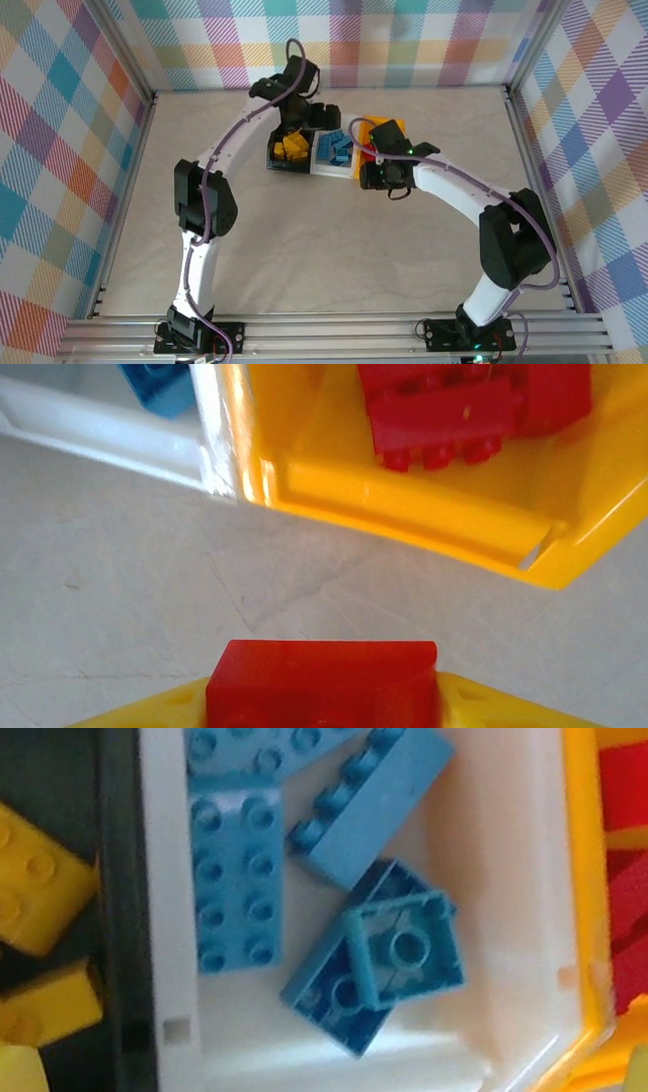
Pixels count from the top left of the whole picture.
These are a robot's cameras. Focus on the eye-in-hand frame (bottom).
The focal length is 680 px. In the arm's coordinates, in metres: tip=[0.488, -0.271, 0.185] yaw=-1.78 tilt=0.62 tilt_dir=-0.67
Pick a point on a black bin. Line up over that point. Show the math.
Black bin: at (125, 756)
Spot straight below the gripper: (207, 973)
Offset right in the image ≈ -0.027 m
Offset up in the image ≈ 0.060 m
Image right, in the arm's axes = (cos(yaw), sin(yaw)) = (cos(-1.78), sin(-1.78)) = (-0.208, -0.978)
Image up, in the arm's axes = (-sin(yaw), cos(yaw)) = (0.978, -0.208)
Move = offset right × image right + offset up × image up = -0.027 × (-0.208, -0.978) + 0.060 × (0.978, -0.208) = (0.064, 0.014) m
Goal = tip + move = (0.488, -0.271) + (0.064, 0.014) = (0.552, -0.257) m
Length of the move = √(0.064² + 0.014²) = 0.066 m
Lined up already (within 0.02 m)? 0.066 ≥ 0.02, so no
